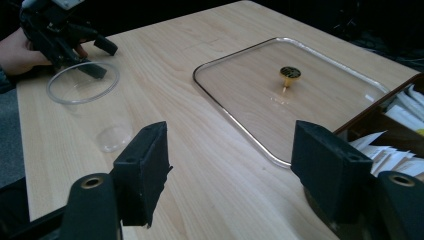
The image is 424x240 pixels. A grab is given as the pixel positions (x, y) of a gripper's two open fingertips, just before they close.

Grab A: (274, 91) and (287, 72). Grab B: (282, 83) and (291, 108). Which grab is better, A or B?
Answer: A

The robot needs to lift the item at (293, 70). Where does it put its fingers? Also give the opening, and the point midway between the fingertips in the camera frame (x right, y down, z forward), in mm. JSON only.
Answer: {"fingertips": [[273, 78], [300, 82]], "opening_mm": 44, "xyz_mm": [124, -65, 359]}

